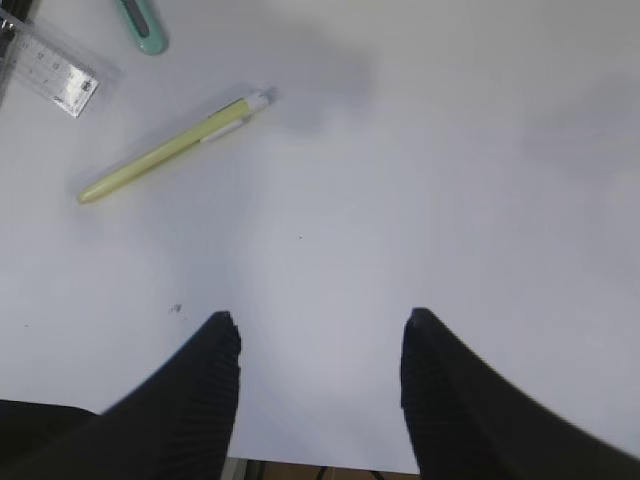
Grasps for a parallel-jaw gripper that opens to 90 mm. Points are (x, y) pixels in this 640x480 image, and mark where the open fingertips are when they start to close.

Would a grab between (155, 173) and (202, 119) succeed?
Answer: No

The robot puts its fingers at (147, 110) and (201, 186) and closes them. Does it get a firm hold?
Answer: Yes

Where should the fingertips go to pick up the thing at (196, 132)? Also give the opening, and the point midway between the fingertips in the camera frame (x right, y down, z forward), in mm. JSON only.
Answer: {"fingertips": [[161, 124], [190, 170]], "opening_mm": 33, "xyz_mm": [-90, -46, 302]}

